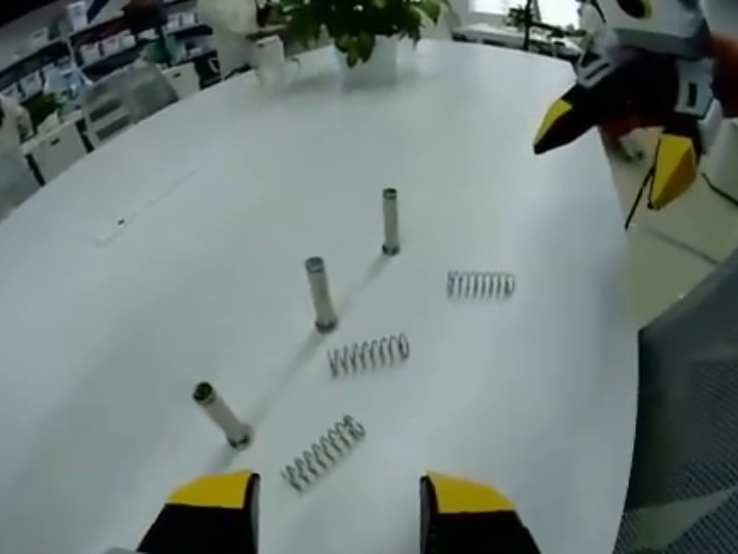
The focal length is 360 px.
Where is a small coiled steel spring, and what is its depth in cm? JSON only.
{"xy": [383, 351], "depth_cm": 23.9}
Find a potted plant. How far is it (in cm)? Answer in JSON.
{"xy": [368, 9], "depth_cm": 56.1}
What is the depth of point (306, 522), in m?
0.169
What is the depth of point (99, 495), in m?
0.179
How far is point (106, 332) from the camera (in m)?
0.280
